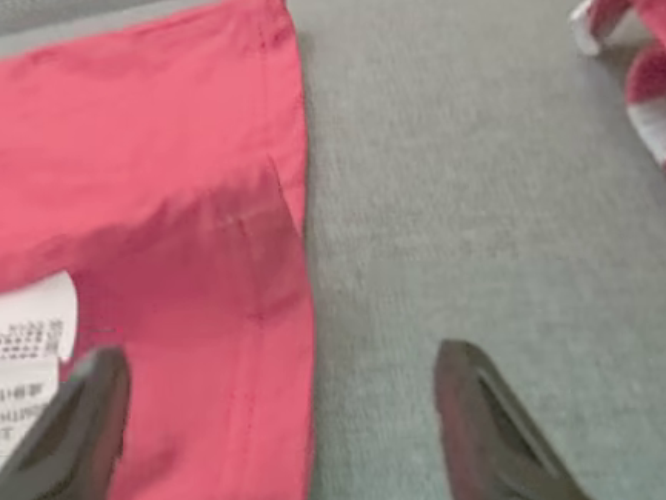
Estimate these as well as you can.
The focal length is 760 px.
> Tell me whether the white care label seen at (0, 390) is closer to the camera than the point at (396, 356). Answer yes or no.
yes
